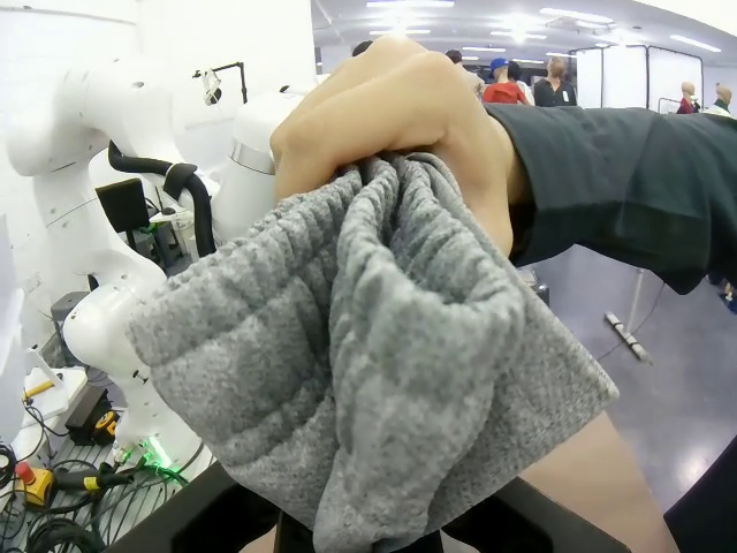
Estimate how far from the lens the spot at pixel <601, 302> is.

99.3 inches

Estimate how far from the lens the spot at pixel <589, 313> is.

95.3 inches

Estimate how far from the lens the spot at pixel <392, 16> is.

196.5 inches

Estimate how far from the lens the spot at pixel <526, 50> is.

208.1 inches

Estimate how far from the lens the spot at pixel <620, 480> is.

18.7 inches

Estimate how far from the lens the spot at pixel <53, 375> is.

32.2 inches

